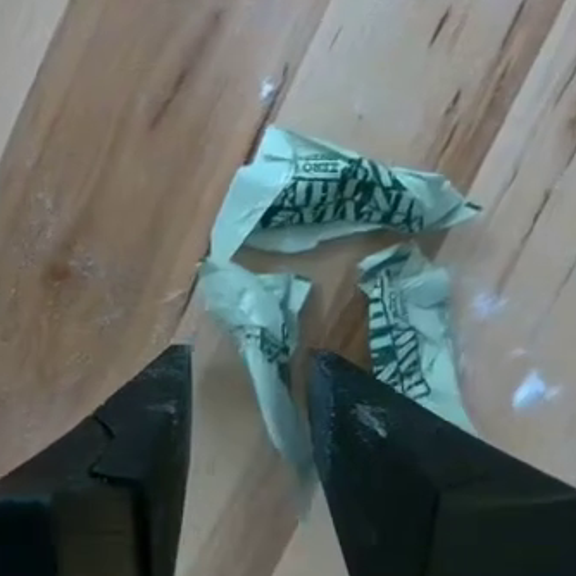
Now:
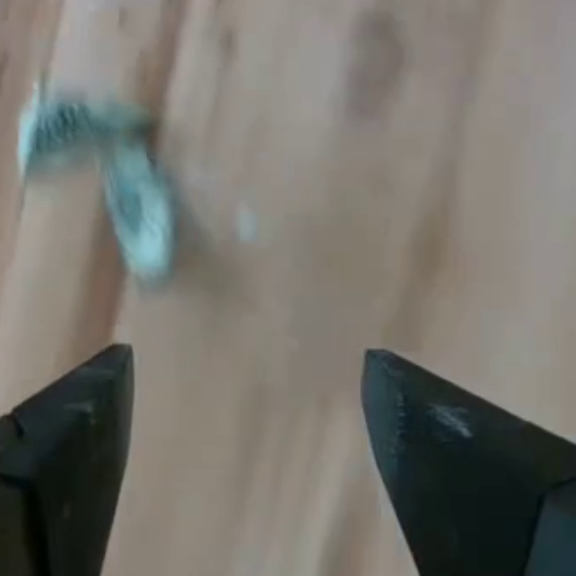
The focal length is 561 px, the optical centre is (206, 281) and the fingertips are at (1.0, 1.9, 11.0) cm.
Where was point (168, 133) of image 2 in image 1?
[467, 233]
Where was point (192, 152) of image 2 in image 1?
[491, 267]
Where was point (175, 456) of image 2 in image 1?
out of view
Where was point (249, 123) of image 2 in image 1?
out of view
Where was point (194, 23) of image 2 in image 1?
[539, 72]
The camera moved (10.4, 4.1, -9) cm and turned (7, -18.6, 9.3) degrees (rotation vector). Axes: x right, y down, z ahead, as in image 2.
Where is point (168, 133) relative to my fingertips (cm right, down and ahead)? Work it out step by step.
In image 1: (467, 233)
Lens distortion: small
Corrected for the turn = (467, 233) rotated by (-7, 18.6, -9.3) degrees = (725, 230)
Parallax in x = 725 - 168 = 557 px
Pixels from centre = 725 - 206 = 519 px
Depth = (focal length * move right - pixels from centre * move ahead) / parallax = (561 * 10.4 - 519 * (-9)) / 557 = (5834.4 - (-4671)) / 557 = 10505.4 / 557 = 18.9 cm
Right of the camera = (x - centre x) * depth / focal length = (168 - 206) * 18.9 / 561 = -1.3 cm
Down from the camera = (y - centre y) * depth / focal length = (133 - 281) * 18.9 / 561 = -5.0 cm
Offset = (right, down, depth) - fingertips = (-1.3, -5.0, 18.9) - (1.0, 1.9, 11.0) = (-2.3, -6.9, 7.9) cm
Between the fingers? no
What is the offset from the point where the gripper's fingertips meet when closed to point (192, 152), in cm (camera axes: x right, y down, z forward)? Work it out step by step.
In image 1: (491, 267)
Lens distortion: small
Corrected for the turn = (491, 267) rotated by (-7, 18.6, -9.3) degrees = (774, 266)
Parallax in x = 774 - 192 = 582 px
Pixels from centre = 774 - 206 = 568 px
Depth = (focal length * move right - pixels from centre * move ahead) / parallax = (561 * 10.4 - 568 * (-9)) / 582 = (5834.4 - (-5112)) / 582 = 10946.4 / 582 = 18.8 cm
Right of the camera = (x - centre x) * depth / focal length = (192 - 206) * 18.8 / 561 = -0.5 cm
Down from the camera = (y - centre y) * depth / focal length = (152 - 281) * 18.8 / 561 = -4.3 cm
Offset = (right, down, depth) - fingertips = (-0.5, -4.3, 18.8) - (1.0, 1.9, 11.0) = (-1.5, -6.2, 7.8) cm
Between the fingers? no
